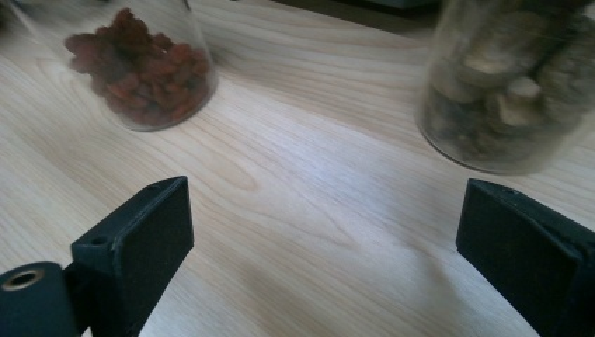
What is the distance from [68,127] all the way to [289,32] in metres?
0.142

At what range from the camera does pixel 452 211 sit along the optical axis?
0.388 ft

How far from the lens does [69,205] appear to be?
14.4cm

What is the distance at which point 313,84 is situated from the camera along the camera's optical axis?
16.4 cm

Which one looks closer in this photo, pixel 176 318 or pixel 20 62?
pixel 176 318

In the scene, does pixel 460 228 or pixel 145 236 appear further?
pixel 460 228

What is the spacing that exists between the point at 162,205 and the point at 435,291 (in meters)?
0.092

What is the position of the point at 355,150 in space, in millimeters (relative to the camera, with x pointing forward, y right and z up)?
(139, 27, 8)

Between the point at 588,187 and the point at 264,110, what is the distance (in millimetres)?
141

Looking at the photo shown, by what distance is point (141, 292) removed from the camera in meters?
0.065

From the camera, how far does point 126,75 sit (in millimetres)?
135

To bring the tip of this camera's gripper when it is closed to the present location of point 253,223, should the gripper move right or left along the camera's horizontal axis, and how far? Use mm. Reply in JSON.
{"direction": "left", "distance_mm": 27}

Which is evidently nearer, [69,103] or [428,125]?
[428,125]

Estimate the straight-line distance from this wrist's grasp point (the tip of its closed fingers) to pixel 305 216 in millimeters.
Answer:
20

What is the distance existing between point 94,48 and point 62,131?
3.01 inches

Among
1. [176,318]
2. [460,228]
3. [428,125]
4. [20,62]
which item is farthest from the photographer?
[20,62]

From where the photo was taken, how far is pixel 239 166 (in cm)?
14.3

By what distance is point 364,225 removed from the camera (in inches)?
4.73

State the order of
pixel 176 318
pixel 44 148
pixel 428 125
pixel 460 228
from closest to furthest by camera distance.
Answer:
pixel 460 228, pixel 176 318, pixel 428 125, pixel 44 148

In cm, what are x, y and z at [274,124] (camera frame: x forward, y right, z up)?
(15.4, -1.1, 2.2)

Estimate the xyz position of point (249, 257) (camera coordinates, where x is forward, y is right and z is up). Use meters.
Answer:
(0.120, -0.019, -0.035)

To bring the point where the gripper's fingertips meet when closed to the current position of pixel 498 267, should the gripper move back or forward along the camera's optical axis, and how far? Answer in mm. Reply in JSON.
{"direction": "back", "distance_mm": 37}

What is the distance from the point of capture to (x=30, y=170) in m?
0.160

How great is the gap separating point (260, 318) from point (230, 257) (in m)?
0.026

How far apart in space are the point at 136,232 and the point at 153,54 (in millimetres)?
100

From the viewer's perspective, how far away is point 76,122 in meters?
0.174

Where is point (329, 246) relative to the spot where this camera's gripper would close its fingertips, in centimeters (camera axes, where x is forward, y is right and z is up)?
(0.5, 0.4, -2.4)
